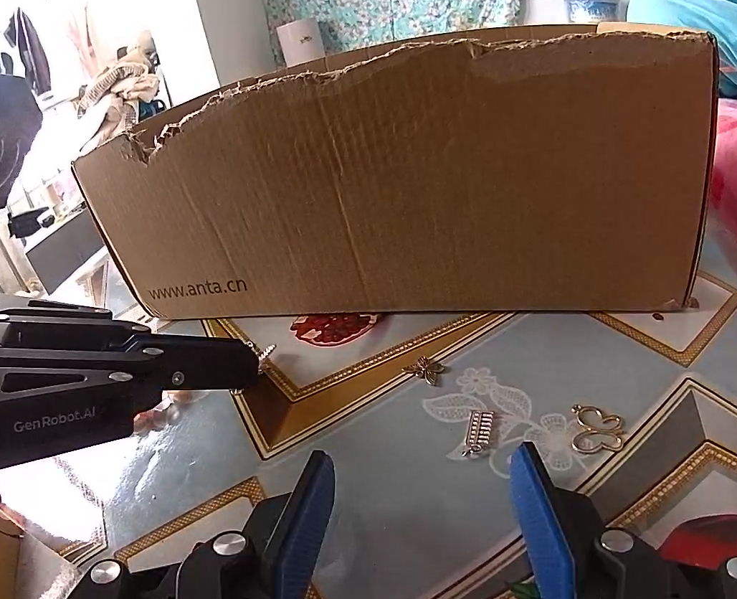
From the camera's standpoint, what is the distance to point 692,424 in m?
0.109

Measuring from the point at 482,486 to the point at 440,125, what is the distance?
4.55 inches

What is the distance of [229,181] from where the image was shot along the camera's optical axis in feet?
0.579

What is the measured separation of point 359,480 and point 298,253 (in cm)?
10.2

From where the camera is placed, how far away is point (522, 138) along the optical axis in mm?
133

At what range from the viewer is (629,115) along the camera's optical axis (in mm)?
115

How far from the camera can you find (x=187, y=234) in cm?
20.3

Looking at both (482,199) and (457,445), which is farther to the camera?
(482,199)

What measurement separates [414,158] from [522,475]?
0.356 ft

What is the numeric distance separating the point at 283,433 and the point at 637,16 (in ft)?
1.848

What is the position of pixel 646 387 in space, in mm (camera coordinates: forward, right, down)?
(127, 95, 28)

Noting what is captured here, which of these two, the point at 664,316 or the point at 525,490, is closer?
the point at 525,490

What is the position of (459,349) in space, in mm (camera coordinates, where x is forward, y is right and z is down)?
(168, 35, 19)

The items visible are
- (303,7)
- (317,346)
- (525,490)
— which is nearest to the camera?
(525,490)

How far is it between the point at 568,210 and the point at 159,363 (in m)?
0.152

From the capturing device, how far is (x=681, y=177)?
0.120m

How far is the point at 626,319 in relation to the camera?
15.7 cm

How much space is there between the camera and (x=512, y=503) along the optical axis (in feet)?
0.359

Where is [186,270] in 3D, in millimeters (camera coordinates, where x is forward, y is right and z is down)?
(219, -96, -17)

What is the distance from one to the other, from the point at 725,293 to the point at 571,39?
0.133 meters

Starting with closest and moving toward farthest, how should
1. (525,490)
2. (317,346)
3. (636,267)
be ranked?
1. (525,490)
2. (636,267)
3. (317,346)

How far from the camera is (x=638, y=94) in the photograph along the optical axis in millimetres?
110

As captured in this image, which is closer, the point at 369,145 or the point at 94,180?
the point at 369,145
